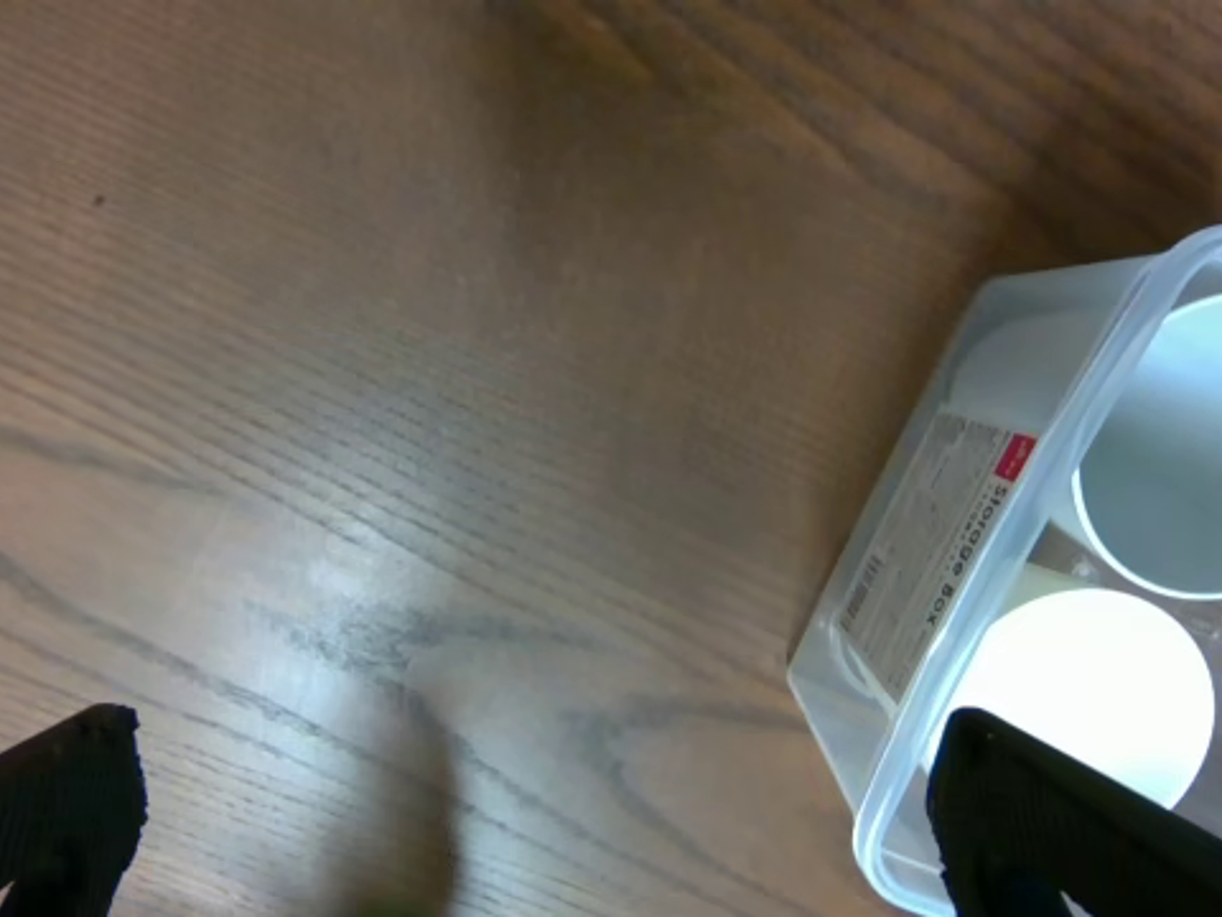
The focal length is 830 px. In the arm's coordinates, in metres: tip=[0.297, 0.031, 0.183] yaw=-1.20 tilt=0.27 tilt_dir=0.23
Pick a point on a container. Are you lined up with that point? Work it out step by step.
Container: at (1060, 327)
Spot straight below the gripper: (502, 451)
Gap right in the image ≈ 0.148 m
Gap up in the image ≈ 0.046 m
Image right, in the arm's axes = (cos(yaw), sin(yaw)) = (cos(-1.20), sin(-1.20)) = (0.362, -0.932)
Image up, in the arm's axes = (-sin(yaw), cos(yaw)) = (0.932, 0.362)
Move = gap right × image right + gap up × image up = 0.148 × (0.362, -0.932) + 0.046 × (0.932, 0.362) = (0.096, -0.121) m
New position = tip + move = (0.297, 0.031) + (0.096, -0.121) = (0.393, -0.090) m
Length of the move = √(0.096² + (-0.121)²) = 0.154 m
Lined up (within 0.02 m)? 0.154 ≥ 0.02, so no
